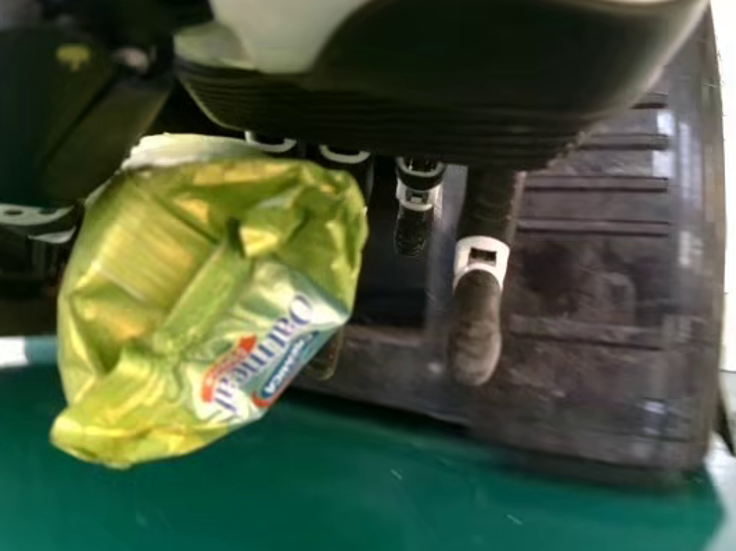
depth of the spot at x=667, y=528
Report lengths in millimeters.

146 millimeters.

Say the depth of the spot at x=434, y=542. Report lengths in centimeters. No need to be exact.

15 centimeters.

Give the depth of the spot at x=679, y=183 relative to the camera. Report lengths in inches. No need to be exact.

7 inches.

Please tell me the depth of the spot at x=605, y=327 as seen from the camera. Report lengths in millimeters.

192 millimeters.

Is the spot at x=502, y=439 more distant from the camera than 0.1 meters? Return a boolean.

True

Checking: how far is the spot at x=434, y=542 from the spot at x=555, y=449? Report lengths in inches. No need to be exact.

3 inches.

